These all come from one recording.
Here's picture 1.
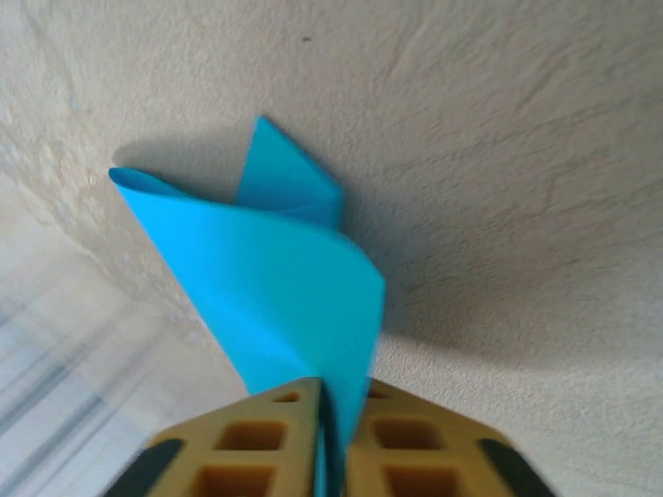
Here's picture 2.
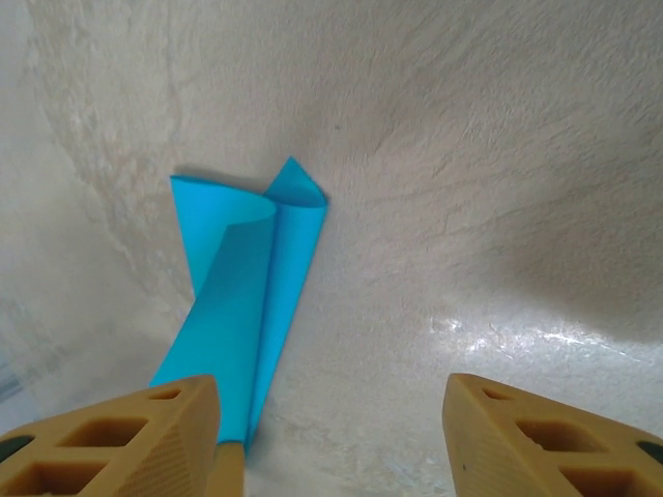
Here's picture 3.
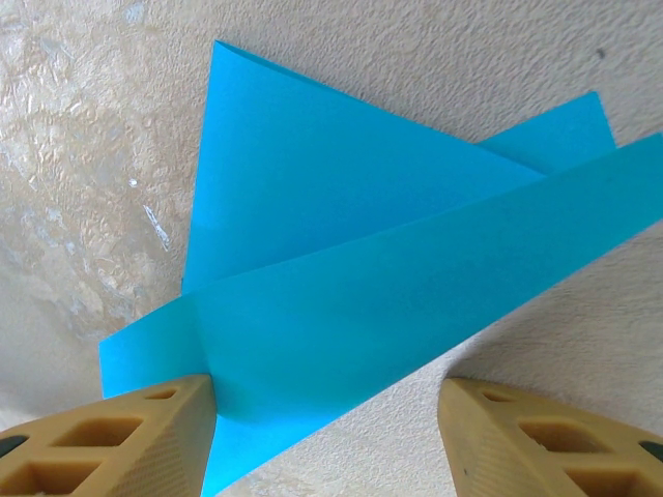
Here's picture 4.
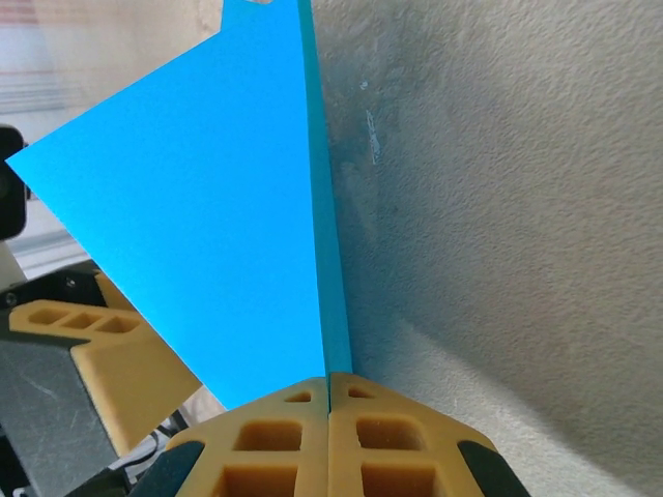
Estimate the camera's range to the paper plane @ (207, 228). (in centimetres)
9.5

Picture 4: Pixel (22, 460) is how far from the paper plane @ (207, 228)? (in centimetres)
9.5

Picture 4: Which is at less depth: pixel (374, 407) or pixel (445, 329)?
pixel (374, 407)

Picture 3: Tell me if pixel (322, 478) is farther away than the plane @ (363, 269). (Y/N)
Y

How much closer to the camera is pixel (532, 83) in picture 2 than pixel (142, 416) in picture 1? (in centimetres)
39.7

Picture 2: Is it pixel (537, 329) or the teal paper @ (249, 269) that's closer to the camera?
pixel (537, 329)

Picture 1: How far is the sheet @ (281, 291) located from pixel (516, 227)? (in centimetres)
5.1

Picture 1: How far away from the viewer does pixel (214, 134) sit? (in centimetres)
8.2

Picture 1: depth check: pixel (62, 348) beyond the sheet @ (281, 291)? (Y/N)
Y

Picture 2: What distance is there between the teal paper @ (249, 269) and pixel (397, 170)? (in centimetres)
6.4

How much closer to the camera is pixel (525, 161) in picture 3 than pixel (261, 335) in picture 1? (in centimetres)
4.9

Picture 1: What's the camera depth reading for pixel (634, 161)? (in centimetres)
4.7

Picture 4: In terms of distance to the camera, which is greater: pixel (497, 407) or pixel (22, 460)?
pixel (22, 460)

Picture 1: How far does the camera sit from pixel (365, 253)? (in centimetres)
8.2

